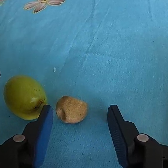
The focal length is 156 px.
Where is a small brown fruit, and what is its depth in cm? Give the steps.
Pixel: (71, 109)
Edges: (55, 107), (86, 114)
Span in the image = √((86 − 55)² + (114 − 107)²) = 32 px
True span ≈ 2.6 cm
Distance = focal length × true span ÷ span in the image = 156 × 2.6 ÷ 32 = 12.7 cm
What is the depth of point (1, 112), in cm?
14.7
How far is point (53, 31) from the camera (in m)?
0.212
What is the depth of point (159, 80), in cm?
13.2
